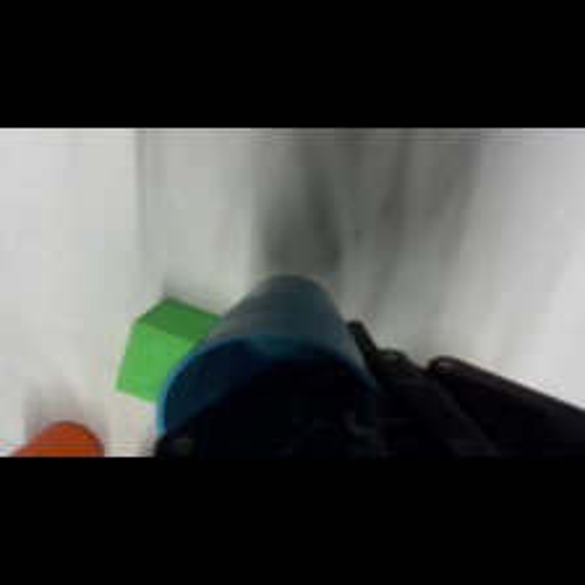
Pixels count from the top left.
**Could you tell me how far apart the point at (296, 144) and the point at (163, 262) really are?
[A] 0.132 m
[B] 0.090 m
[C] 0.194 m**
A

**Give me the range from the camera to the point at (189, 249).
[A] 0.141 m
[B] 0.082 m
[C] 0.241 m
[D] 0.414 m**
C

**Compare the depth of the point at (296, 144) and the point at (513, 348); which is closer to the camera?
[A] the point at (513, 348)
[B] the point at (296, 144)**
B

**i need the depth for the point at (293, 218)
[A] 0.378 m
[B] 0.231 m**
B

**Checking: how far is the point at (364, 212) from the point at (95, 385)?
[A] 0.174 m
[B] 0.271 m**
B

**Does the point at (364, 212) appear closer to the camera than the point at (95, 385) in this picture?
[A] Yes
[B] No**
A

**distance camera the point at (163, 262)
[A] 0.245 m
[B] 2.550 m
[C] 1.168 m
[D] 0.535 m**
A

